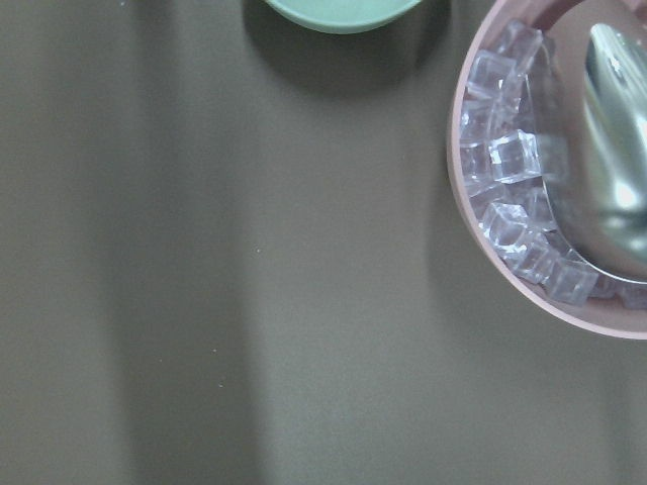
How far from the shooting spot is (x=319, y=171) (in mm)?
314

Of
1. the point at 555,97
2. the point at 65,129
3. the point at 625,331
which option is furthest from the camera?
the point at 65,129

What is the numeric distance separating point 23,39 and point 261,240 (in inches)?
7.99

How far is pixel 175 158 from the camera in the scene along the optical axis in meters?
0.311

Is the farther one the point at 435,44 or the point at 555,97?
the point at 435,44

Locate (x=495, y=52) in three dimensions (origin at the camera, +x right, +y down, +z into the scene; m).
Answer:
(0.093, -0.103, 0.254)

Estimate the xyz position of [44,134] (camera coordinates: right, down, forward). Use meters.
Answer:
(-0.185, -0.070, 0.309)

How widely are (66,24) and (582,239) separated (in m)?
0.340

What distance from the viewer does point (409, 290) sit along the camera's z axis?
0.320 metres

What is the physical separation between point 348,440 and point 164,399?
5.14 inches

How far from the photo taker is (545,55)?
0.843ft

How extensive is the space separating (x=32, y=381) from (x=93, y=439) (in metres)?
0.057

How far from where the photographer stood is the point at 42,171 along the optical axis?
31.0 centimetres

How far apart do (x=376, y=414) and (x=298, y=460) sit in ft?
0.207

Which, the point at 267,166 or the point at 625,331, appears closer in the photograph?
the point at 625,331

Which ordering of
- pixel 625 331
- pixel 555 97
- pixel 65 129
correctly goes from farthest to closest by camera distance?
1. pixel 65 129
2. pixel 555 97
3. pixel 625 331

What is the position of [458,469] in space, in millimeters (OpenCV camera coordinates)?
(94, 161, 329)

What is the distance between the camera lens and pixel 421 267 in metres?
0.319

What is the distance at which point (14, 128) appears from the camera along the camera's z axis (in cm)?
30.8

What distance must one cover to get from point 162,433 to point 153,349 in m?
0.060

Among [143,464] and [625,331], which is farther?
[143,464]

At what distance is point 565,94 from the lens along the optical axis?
25.0cm

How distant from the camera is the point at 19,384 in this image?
32.0cm
